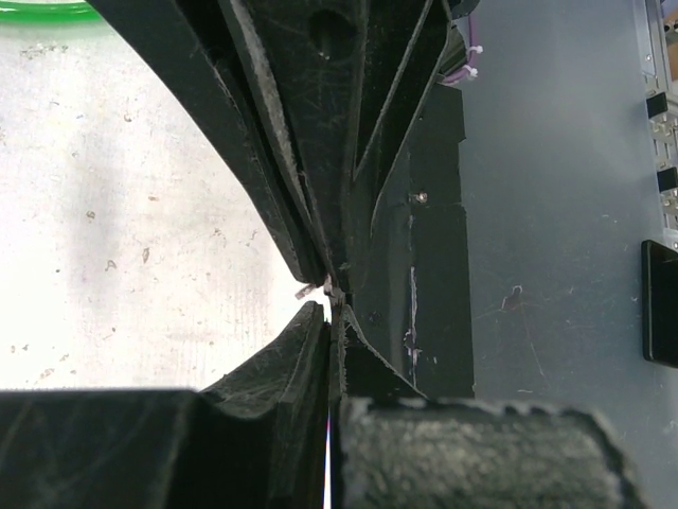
Q1. what is distance of the spot at pixel (10, 190) to the camera
Reply in plain English.
A1. 29.9 centimetres, roughly.

Q2. What's the depth to the spot at pixel (41, 93)? Reply in plain English.
A2. It's about 31.8 centimetres away.

Q3. What's the as-the-crow-flies distance from the spot at pixel (606, 92) to the spot at pixel (554, 179)? Reply in plain English.
A3. 20.0 centimetres

Q4. Quick sanity check: the spot at pixel (77, 269) more than 50 centimetres out from the camera? (Y/N)
A4. N

